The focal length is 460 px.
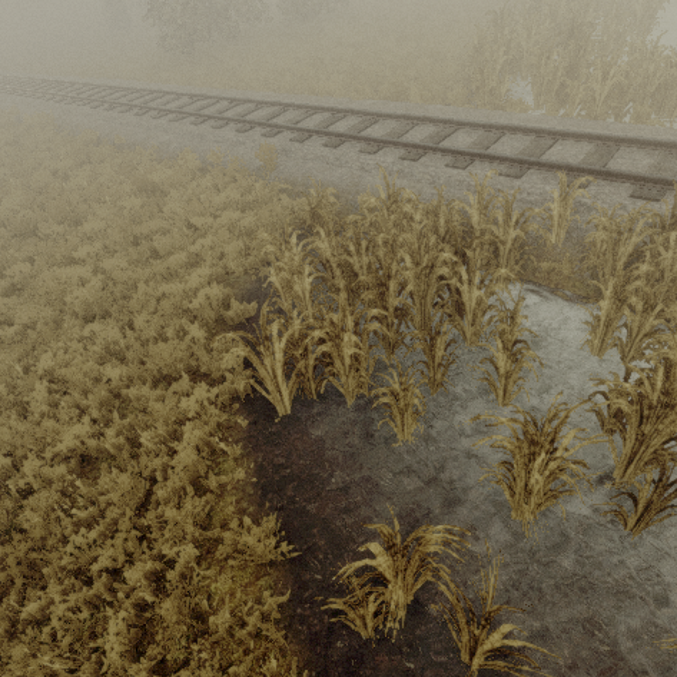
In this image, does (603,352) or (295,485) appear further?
(603,352)

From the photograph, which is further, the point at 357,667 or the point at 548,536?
the point at 548,536

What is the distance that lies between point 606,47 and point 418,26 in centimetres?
1027

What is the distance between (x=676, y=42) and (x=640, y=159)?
39.6ft

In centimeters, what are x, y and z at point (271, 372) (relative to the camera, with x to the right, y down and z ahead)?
(-89, 45, 600)

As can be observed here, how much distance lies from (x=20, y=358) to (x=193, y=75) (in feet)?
63.3

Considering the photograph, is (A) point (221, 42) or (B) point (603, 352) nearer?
(B) point (603, 352)

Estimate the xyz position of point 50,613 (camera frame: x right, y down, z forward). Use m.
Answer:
(-3.24, 3.09, 5.15)

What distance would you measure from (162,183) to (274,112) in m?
4.49

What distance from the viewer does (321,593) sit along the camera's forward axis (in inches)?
193

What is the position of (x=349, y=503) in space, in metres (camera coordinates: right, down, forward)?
(0.13, 1.99, 5.60)

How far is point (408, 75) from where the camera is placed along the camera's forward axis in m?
16.2

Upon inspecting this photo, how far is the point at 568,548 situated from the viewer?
16.1 feet

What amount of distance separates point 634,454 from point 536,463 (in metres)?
1.57

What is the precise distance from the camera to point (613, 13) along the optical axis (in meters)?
15.2

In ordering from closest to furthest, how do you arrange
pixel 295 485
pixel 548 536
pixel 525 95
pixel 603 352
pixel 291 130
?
1. pixel 548 536
2. pixel 295 485
3. pixel 603 352
4. pixel 291 130
5. pixel 525 95

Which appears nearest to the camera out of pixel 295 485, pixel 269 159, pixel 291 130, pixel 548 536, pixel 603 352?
pixel 548 536

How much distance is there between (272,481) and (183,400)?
1.86 meters

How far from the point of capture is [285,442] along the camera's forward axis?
6.34m

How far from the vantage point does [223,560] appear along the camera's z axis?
5289mm

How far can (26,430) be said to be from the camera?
6858 mm

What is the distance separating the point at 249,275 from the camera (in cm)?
944

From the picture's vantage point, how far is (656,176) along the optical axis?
318 inches
